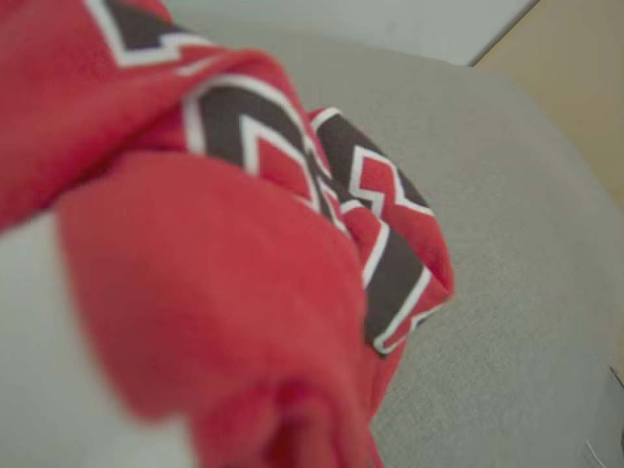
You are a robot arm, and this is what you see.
Seen from the camera, point [507, 402] lies at a depth of 0.16 metres.
The segment joining point [595, 358] and point [554, 242] has a length of 0.09 metres.
The distance from the camera to point [595, 358] is 0.23 metres.
The depth of point [566, 388] is 0.19 metres.
Of point [599, 339] and point [535, 416], the one in front from the camera's view is point [535, 416].
Measured in 3D, the distance from point [599, 339] to point [507, 402] is 0.14 metres.
As the crow flies, point [507, 188] to point [535, 416] is 0.18 metres.
The camera's distance to point [554, 242] comes out to 0.28 metres.
